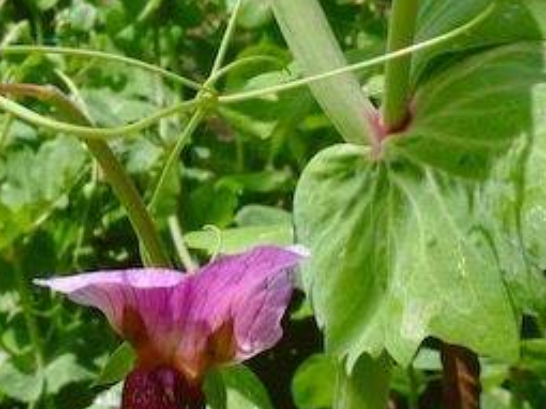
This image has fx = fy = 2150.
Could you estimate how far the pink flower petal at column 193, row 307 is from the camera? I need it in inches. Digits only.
10.2
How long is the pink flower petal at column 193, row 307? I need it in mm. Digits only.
29
